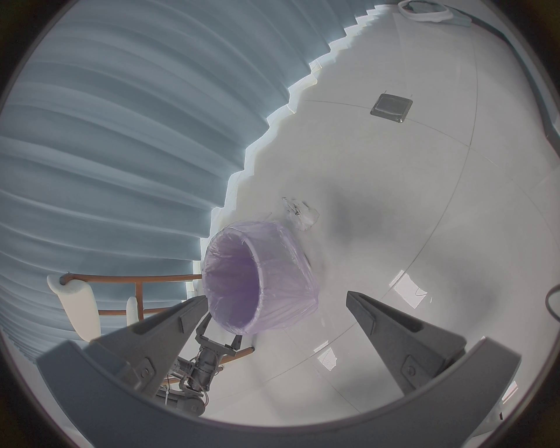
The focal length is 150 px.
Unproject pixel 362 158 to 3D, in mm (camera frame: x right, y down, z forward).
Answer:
(252, -199, 399)

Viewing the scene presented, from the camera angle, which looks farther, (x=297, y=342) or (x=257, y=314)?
(x=297, y=342)

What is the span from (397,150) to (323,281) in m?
0.438

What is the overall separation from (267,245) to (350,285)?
0.866ft

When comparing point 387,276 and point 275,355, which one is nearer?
point 387,276

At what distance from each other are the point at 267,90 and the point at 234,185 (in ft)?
1.637

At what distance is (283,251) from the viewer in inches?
11.10

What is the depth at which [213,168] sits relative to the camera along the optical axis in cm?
68.7

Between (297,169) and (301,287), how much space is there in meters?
0.426

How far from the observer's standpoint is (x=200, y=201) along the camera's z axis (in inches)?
26.56

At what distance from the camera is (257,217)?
2.079 ft

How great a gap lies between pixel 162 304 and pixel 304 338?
96.9 centimetres

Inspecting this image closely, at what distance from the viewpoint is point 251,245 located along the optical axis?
0.904ft

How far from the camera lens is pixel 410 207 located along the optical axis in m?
0.302

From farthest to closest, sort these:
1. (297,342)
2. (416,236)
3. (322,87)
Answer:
1. (322,87)
2. (297,342)
3. (416,236)

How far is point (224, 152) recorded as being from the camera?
0.612m

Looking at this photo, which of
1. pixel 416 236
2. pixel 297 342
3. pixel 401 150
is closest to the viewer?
pixel 416 236

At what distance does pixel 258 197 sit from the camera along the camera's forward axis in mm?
652

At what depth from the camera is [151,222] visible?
557 mm

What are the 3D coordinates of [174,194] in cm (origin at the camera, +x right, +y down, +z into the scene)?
(-48.7, -14.0, 60.8)

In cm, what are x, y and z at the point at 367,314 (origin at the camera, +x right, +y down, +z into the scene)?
(4.8, 4.9, 6.6)

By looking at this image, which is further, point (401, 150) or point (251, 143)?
point (251, 143)

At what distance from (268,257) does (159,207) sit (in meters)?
0.653
